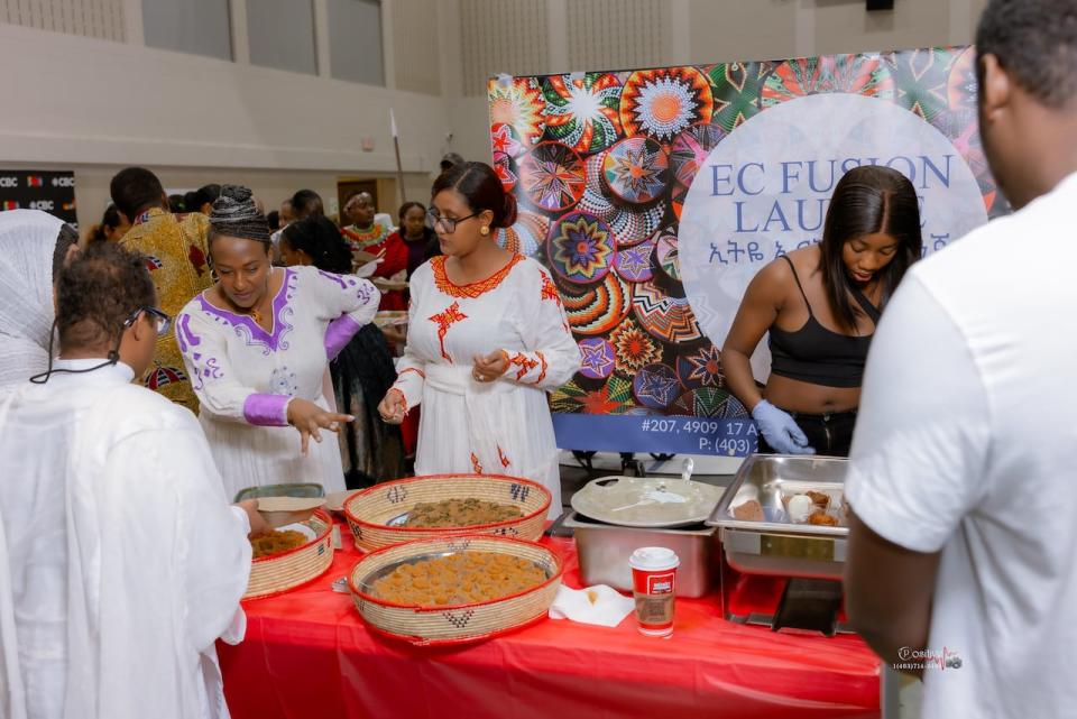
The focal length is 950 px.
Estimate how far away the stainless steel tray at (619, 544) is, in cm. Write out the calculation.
Opposite edges: (575, 549), (717, 563)
Physical span ≈ 24.2 cm
Apparent span = √((717 − 575)² + (563 − 549)²) = 143 px
Depth = focal length × physical span ÷ apparent span = 950 × 24.2 ÷ 143 = 160.8 cm
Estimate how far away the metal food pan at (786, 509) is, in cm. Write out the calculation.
Opposite edges: (708, 520), (845, 520)
Physical span ≈ 21.0 cm
Apparent span = 845 − 708 = 137 px
Depth = focal length × physical span ÷ apparent span = 950 × 21.0 ÷ 137 = 145.6 cm
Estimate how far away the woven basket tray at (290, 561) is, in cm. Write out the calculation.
Opposite edges: (326, 511), (245, 599)
Physical span ≈ 21.4 cm
Apparent span = √((326 − 245)² + (599 − 511)²) = 120 px
Depth = focal length × physical span ÷ apparent span = 950 × 21.4 ÷ 120 = 169.4 cm
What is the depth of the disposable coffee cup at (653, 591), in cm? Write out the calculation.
Opposite edges: (653, 546), (653, 636)
Physical span ≈ 13.8 cm
Apparent span = 636 − 546 = 90 px
Depth = focal length × physical span ÷ apparent span = 950 × 13.8 ÷ 90 = 145.7 cm
